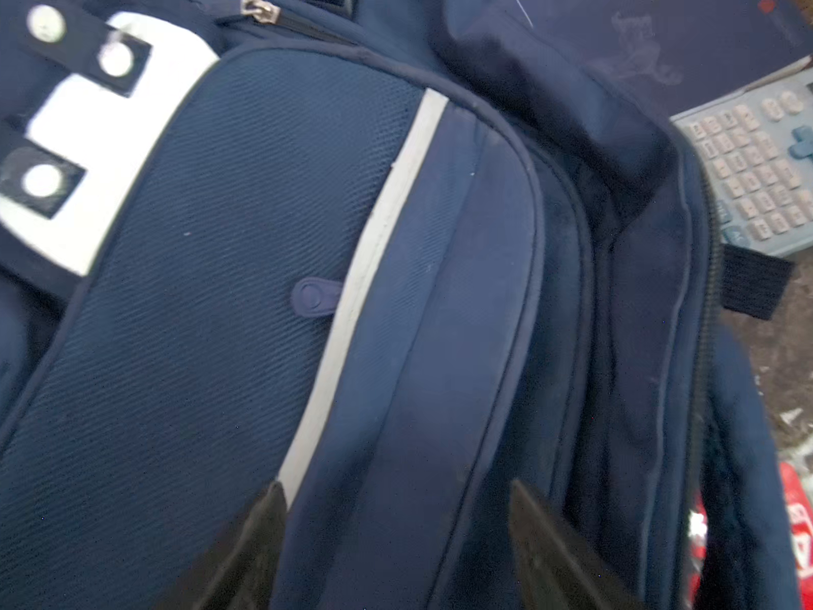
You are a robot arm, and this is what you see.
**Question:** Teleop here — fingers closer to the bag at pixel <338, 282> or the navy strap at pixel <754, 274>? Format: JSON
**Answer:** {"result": "bag"}

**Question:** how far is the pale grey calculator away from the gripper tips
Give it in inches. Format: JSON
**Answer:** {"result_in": 9.6}

